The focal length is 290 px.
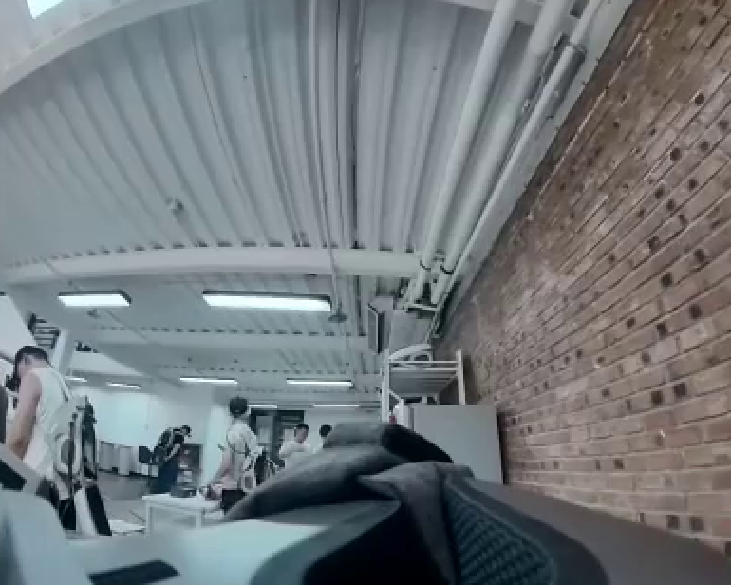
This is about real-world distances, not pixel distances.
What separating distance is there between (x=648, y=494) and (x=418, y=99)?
198.6 cm

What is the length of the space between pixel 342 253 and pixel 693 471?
8.376 ft

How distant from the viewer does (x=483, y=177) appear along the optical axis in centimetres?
134.8

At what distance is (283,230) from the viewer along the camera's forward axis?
245.6cm

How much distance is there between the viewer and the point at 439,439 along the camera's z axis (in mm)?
1312

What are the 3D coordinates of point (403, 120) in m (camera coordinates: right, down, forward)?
(0.179, -0.999, 1.578)

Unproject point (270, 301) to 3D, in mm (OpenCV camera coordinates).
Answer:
(-860, 65, 2647)

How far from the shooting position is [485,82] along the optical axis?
0.98m

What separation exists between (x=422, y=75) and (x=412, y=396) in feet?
8.28

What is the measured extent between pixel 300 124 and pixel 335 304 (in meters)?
1.65

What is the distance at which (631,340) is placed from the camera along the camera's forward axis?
2.011 feet

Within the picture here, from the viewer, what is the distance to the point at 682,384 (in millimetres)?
409

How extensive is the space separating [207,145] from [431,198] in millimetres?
1541

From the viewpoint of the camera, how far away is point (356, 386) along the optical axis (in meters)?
4.57

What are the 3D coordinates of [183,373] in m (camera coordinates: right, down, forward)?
(-3.555, 1.406, 5.184)

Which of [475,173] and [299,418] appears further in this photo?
[299,418]

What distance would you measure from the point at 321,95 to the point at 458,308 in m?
1.95

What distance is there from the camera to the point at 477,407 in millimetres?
1403

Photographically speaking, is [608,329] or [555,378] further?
[555,378]

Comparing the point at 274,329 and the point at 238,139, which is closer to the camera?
the point at 238,139

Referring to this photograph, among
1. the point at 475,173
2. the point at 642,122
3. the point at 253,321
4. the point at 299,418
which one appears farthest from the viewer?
the point at 299,418

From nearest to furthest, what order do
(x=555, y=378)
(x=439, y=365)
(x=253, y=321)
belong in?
(x=555, y=378) < (x=439, y=365) < (x=253, y=321)

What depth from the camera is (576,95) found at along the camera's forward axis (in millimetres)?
937
